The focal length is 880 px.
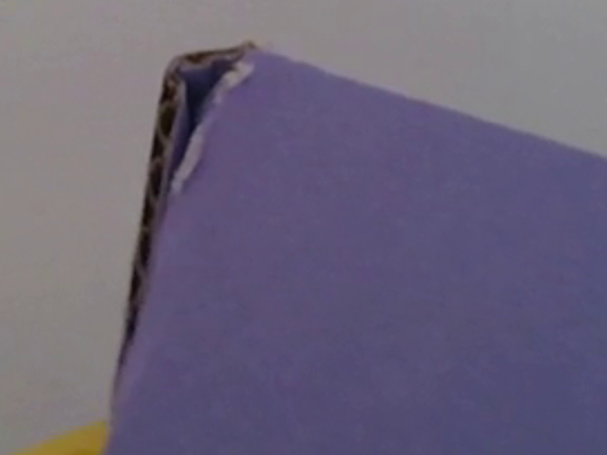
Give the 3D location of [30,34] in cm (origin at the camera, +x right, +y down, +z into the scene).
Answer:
(-4.7, -3.3, 14.3)

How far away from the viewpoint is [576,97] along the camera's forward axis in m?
0.198

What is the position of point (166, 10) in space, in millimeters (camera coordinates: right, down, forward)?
(-25, -40, 156)

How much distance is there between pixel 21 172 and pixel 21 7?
29mm

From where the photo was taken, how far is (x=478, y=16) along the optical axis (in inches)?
7.44

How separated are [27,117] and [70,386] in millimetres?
45

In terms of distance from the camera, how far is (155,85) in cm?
15.3

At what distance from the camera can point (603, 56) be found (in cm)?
20.3

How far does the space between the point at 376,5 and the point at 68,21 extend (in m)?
0.064

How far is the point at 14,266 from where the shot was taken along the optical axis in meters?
0.137

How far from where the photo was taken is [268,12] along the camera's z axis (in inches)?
6.54

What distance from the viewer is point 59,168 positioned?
14.3 centimetres

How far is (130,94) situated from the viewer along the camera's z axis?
0.151m

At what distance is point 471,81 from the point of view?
185 millimetres

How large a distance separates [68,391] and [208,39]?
67 mm

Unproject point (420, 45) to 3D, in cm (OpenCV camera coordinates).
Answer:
(2.3, -3.7, 18.1)
